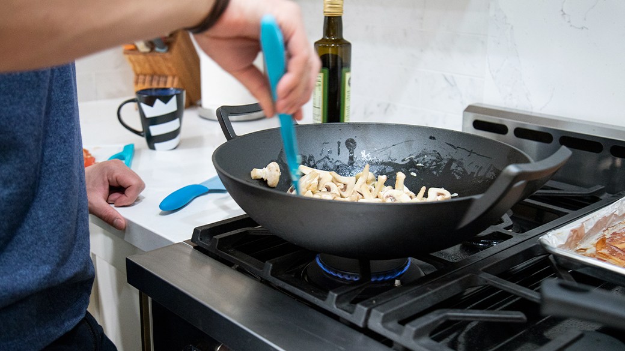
Input: Hey, how wide's the black and white striped mug at (158,116)? In feet, please.
Output: 0.4 ft
Input: Hey, how wide's the wooden knife block at (169,67)? In feet, please.
Output: 0.4 ft
Input: How far into the scene is the black and white striped mug at (158,116), counting from the camera? In feet, please.
Output: 5.6 ft
Input: Which is farther away in this picture, the blue silicone spatula at (274,77) or the wooden knife block at (169,67)?
Output: the wooden knife block
